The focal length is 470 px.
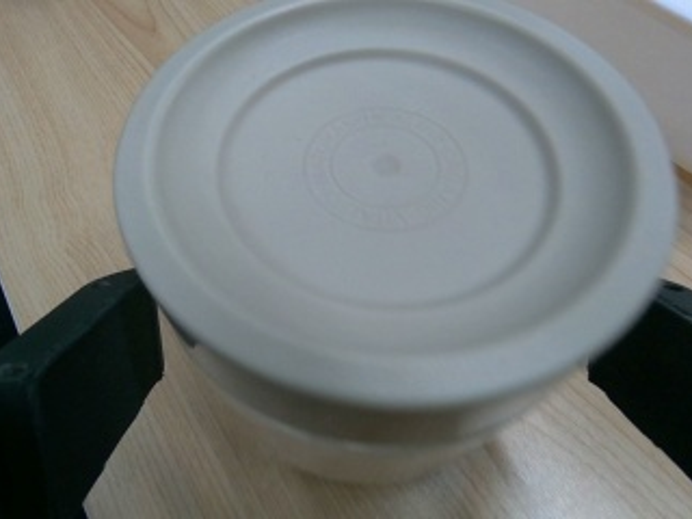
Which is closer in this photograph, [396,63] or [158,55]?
[396,63]

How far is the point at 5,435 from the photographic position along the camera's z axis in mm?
57

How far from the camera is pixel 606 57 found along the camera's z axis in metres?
0.169

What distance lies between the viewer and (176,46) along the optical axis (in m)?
0.214

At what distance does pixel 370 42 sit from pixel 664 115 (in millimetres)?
125

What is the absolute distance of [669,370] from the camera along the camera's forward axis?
0.249 feet

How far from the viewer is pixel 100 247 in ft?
0.521

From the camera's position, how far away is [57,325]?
6.6cm

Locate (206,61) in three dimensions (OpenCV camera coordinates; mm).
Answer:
(-27, -38, 88)

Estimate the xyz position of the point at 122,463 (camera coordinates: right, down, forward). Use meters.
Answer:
(-0.060, 0.055, 0.124)

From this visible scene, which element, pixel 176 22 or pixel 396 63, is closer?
pixel 396 63

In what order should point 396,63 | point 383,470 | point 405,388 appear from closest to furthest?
1. point 405,388
2. point 396,63
3. point 383,470

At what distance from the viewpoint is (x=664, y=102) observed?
0.161 meters

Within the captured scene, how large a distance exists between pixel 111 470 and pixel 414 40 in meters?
0.130

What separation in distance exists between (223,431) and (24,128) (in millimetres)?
152

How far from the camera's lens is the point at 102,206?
16.8 cm

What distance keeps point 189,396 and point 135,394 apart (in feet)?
0.192
